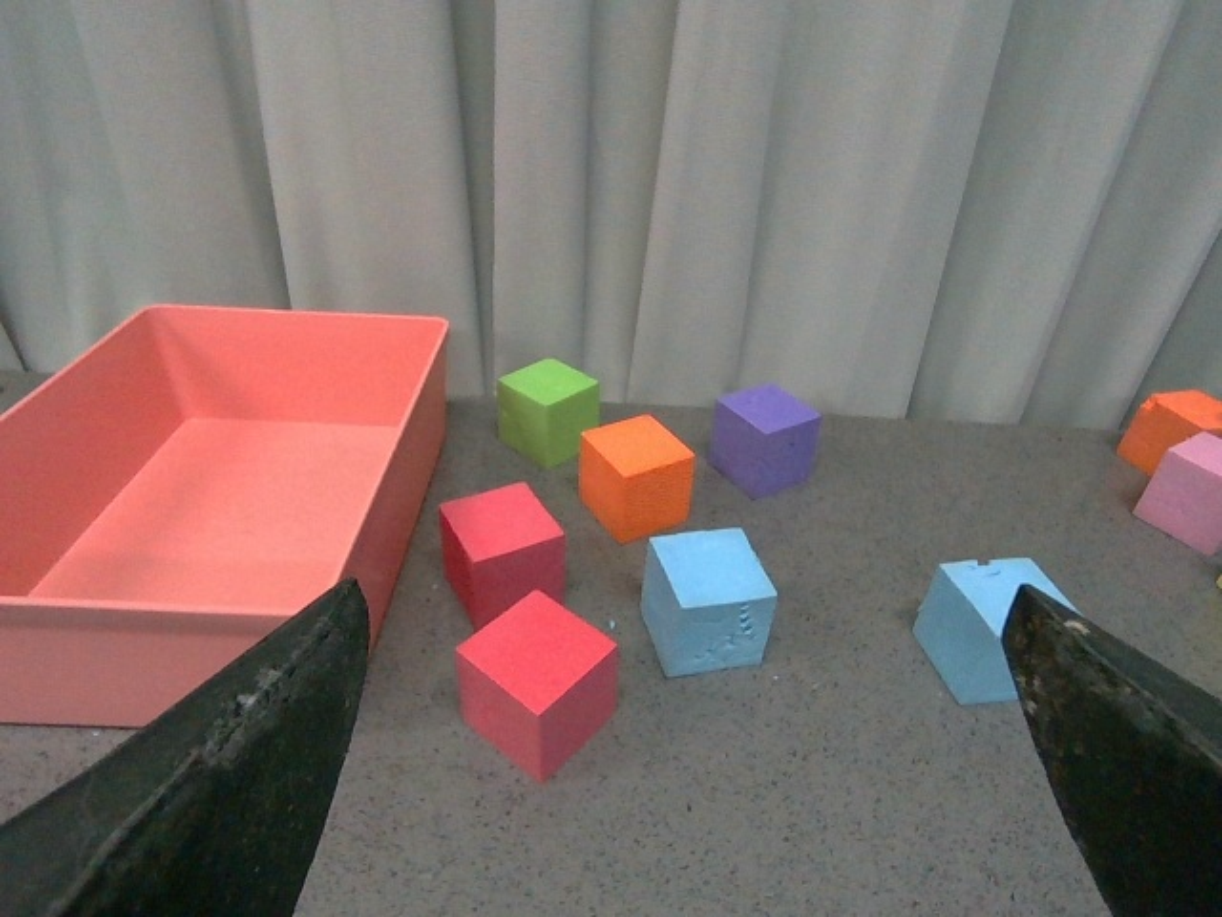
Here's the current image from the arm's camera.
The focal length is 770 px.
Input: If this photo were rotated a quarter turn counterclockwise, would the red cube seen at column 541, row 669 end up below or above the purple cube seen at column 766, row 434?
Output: below
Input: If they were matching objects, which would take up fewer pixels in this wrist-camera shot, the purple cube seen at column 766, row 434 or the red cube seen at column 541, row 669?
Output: the purple cube
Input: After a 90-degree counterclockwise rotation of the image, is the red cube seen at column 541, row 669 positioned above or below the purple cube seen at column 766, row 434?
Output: below
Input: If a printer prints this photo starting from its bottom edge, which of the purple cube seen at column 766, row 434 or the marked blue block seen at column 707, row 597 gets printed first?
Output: the marked blue block
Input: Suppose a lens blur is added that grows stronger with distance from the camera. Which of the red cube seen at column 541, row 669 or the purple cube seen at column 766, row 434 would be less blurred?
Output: the red cube
